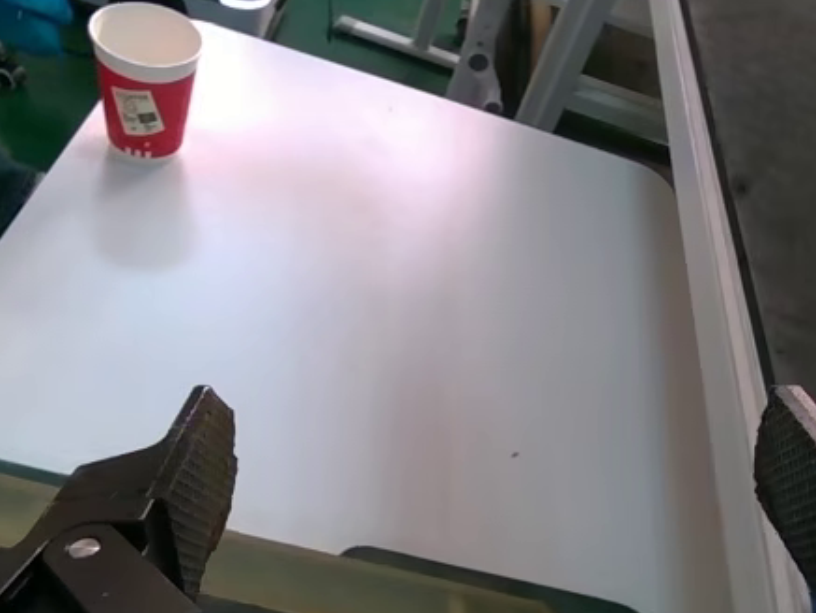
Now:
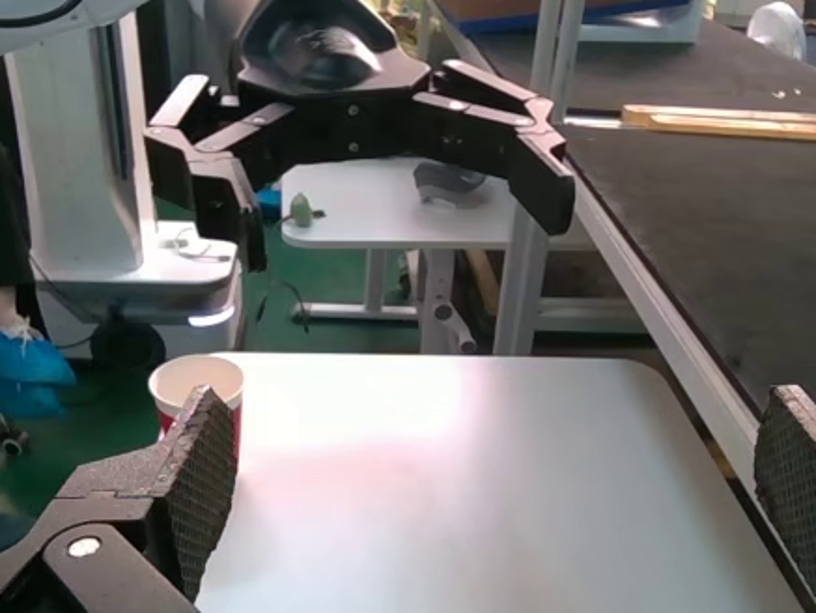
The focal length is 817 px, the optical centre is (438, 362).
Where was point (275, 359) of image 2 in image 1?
[270, 50]
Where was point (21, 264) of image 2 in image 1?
out of view
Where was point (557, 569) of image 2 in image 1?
[481, 356]
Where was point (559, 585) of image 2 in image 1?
[476, 373]
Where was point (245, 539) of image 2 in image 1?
[163, 227]
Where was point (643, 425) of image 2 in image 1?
[632, 239]
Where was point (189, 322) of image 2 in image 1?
out of view
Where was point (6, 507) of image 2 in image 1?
out of view
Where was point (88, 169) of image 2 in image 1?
out of view
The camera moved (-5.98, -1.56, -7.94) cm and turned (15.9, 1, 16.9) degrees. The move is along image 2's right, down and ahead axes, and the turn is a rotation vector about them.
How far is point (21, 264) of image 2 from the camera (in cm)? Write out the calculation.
Same point in image 1: out of view, so can't triangulate
Depth by eye ≈ 191.3 cm
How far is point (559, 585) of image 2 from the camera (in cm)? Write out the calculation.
Same point in image 1: (476, 373)
Lens distortion: small
With the camera's turn undone = (476, 373) rotated by (-15.9, -1, -16.9) degrees = (499, 593)
Parallax in x = 499 - 559 = -60 px
Pixels from centre = 499 - 438 = 61 px
Depth = (focal length · move right - pixels from centre · move ahead) / parallax = (817 · (-5.98) - 61 · (-7.94)) / (-60) = (-4885.66 - (-484.34)) / (-60) = -4401.32 / (-60) = 73.4 cm
